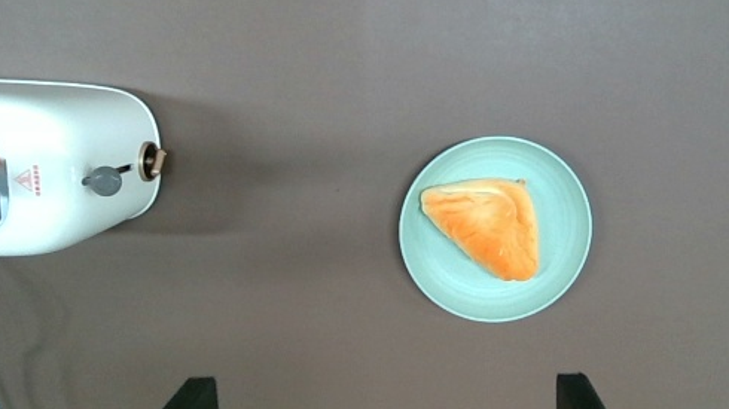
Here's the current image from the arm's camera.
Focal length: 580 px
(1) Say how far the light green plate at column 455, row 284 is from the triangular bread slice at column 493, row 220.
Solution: It's about 92 millimeters.
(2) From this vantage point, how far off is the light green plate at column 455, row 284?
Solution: Looks like 612 millimeters.
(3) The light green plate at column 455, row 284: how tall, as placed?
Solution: It's 17 millimeters tall.
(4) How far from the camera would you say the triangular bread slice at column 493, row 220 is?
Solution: 567 millimeters or so.
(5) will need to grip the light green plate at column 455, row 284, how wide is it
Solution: Approximately 200 millimeters.
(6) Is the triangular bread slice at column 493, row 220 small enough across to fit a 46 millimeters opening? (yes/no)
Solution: No.
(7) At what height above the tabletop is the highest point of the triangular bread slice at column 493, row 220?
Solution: It reaches 44 millimeters.
